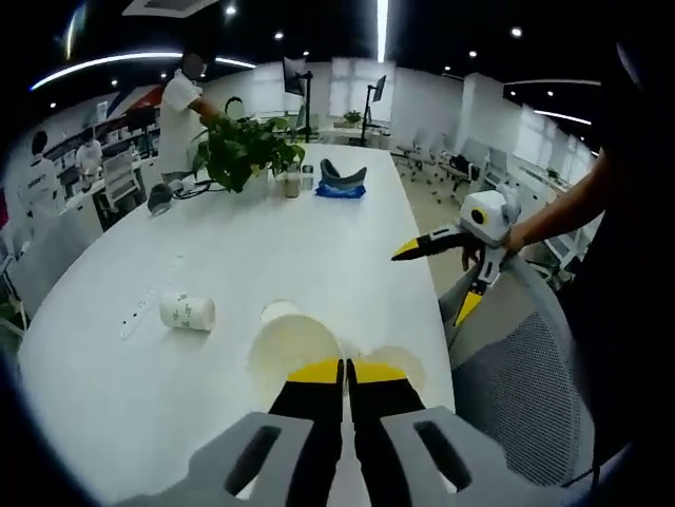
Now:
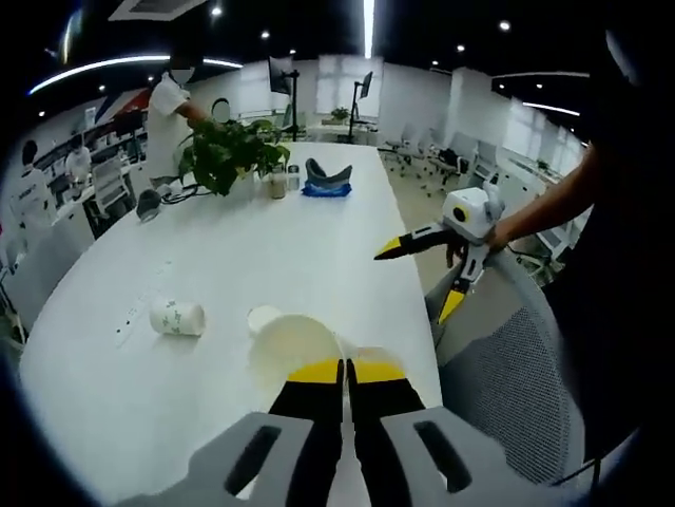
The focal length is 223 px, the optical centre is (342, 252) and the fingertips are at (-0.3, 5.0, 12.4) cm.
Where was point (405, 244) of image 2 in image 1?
[423, 245]
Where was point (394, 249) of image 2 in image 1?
[412, 250]
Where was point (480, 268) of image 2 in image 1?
[496, 271]
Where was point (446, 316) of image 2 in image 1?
[464, 318]
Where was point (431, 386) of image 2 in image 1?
[444, 388]
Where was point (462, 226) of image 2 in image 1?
[480, 229]
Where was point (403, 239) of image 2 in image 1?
[421, 240]
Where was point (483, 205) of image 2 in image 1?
[501, 208]
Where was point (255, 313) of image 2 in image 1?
[269, 309]
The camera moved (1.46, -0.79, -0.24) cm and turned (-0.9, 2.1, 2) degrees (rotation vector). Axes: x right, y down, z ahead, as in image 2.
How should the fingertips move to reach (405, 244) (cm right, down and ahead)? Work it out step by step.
Match in image 1: (423, 245)
Lens distortion: small
With the camera's turn undone = (423, 245) rotated by (0.9, -2.1, -2) degrees = (414, 239)
Shift in x = 414 - 405 = 9 px, too small to triangulate
Estimated depth ≈ 34.3 cm
Right of the camera ≈ 10.0 cm
Down from the camera ≈ -1.3 cm
From the fingertips = (right, down, depth) - fingertips = (10.0, -1.3, 34.3) - (-0.3, 5.0, 12.4) = (10.3, -6.3, 21.9) cm
Between the fingers? no
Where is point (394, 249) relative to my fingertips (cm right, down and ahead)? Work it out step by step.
Match in image 1: (412, 250)
Lens distortion: small
With the camera's turn undone = (412, 250) rotated by (0.9, -2.1, -2) degrees = (403, 244)
Shift in x = 403 - 394 = 9 px, too small to triangulate
Estimated depth ≈ 34.7 cm
Right of the camera ≈ 8.3 cm
Down from the camera ≈ -0.5 cm
From the fingertips = (right, down, depth) - fingertips = (8.3, -0.5, 34.7) - (-0.3, 5.0, 12.4) = (8.6, -5.5, 22.3) cm
Between the fingers? no
